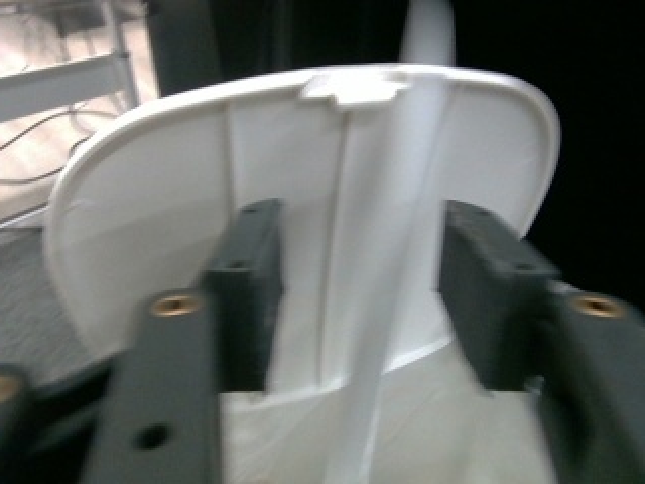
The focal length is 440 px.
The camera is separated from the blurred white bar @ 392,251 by 16.5 cm.
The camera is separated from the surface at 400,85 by 11.9 cm.
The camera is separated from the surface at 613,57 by 77.4 cm.
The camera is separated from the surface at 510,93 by 13.3 cm.
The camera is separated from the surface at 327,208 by 14.1 cm.
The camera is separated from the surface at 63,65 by 152.5 cm.
